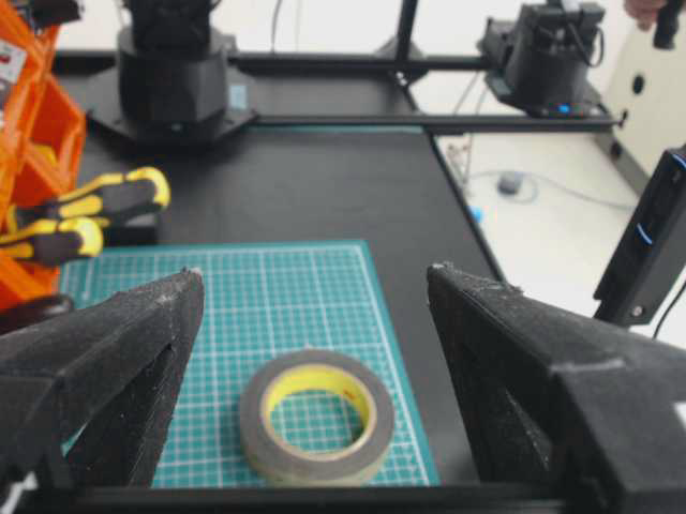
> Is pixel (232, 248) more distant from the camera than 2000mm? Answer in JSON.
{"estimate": false}
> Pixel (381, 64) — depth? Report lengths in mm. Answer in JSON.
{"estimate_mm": 967}
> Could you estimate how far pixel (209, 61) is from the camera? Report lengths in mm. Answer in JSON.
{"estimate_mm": 767}
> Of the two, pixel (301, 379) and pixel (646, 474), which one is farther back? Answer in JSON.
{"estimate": "pixel (301, 379)"}
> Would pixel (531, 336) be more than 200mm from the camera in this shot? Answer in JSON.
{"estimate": false}
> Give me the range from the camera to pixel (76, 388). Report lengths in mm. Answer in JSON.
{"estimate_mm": 99}
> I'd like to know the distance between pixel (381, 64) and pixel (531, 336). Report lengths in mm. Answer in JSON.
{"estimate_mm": 905}
